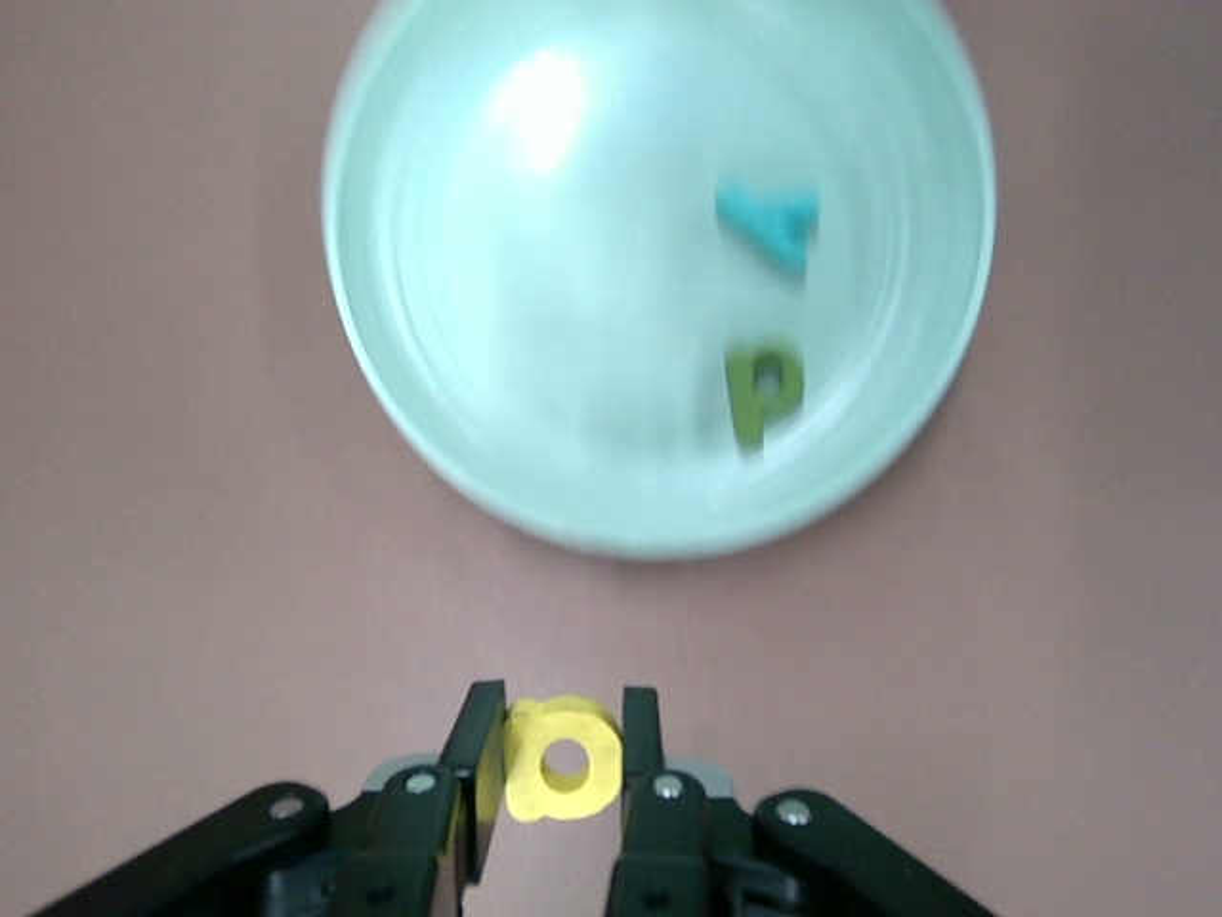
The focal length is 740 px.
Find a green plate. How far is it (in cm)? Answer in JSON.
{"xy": [592, 201], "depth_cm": 24.0}
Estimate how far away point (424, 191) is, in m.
0.235
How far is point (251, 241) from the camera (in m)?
0.248
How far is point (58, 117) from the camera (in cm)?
24.8
